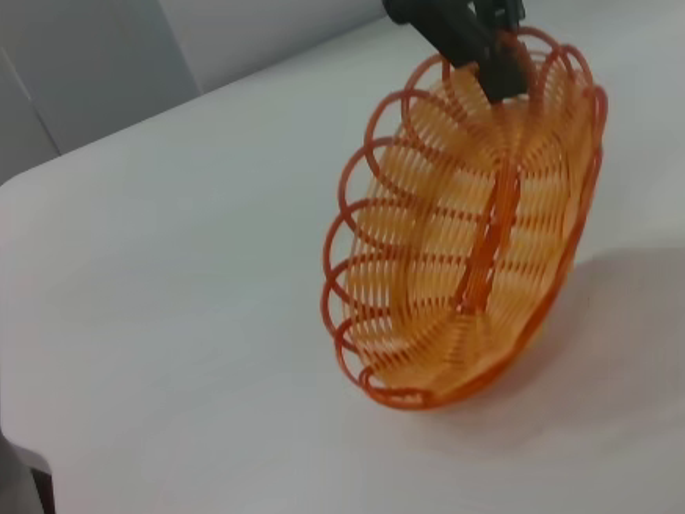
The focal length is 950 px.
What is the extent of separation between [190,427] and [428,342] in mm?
128

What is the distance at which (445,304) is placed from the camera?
44.2 cm

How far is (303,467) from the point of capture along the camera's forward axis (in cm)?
42.0

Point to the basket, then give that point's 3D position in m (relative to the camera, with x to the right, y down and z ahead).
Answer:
(471, 240), at (0.061, -0.008, 0.446)

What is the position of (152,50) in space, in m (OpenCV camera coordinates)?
(-0.239, -0.261, 1.215)

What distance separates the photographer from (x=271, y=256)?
588 mm

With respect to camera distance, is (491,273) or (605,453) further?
(491,273)

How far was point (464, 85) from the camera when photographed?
1.428 feet

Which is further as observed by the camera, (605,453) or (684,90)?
(684,90)

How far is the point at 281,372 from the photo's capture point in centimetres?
48.4

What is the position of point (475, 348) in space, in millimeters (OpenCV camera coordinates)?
(59, 41, 421)

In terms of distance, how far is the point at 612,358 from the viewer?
409 millimetres

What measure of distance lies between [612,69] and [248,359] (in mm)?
334

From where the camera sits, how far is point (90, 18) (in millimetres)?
1181

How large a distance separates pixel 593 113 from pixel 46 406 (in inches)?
12.92

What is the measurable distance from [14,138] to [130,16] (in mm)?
216

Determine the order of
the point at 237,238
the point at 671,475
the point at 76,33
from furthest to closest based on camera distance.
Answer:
the point at 76,33
the point at 237,238
the point at 671,475

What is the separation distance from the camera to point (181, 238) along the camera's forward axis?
2.139 ft
